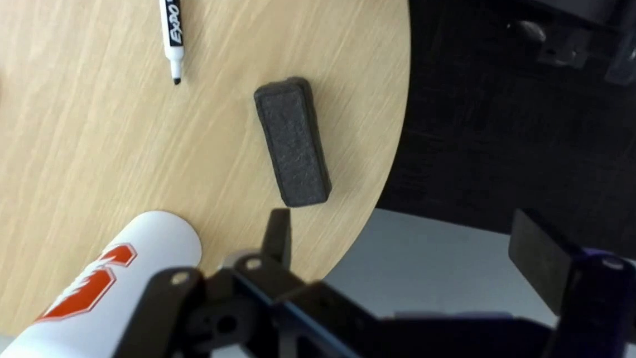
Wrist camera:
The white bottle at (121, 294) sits 37 cm from the camera.
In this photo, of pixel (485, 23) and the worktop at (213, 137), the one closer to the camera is the worktop at (213, 137).
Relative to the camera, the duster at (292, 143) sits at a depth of 40 cm.
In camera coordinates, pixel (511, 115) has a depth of 118 cm.
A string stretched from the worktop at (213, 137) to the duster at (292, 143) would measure 9 cm.
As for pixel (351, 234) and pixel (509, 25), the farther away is pixel (509, 25).
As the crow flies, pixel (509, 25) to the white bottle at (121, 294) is 112 cm.
